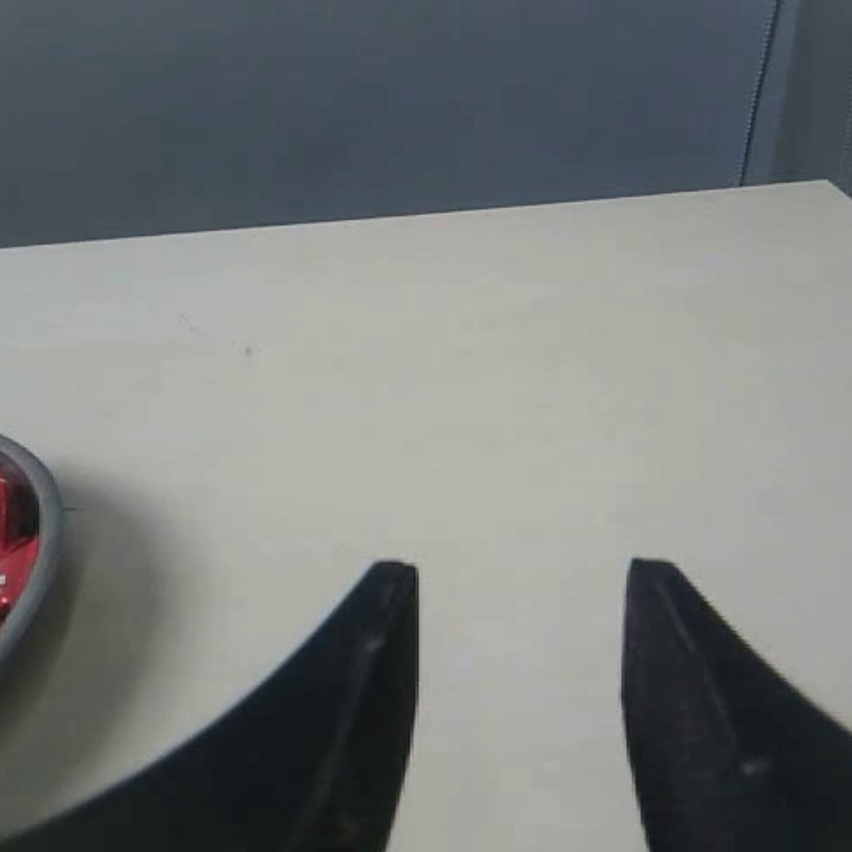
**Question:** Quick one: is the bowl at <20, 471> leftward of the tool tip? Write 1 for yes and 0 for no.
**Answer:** 1

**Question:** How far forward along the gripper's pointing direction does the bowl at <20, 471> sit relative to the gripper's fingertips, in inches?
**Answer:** 9 inches

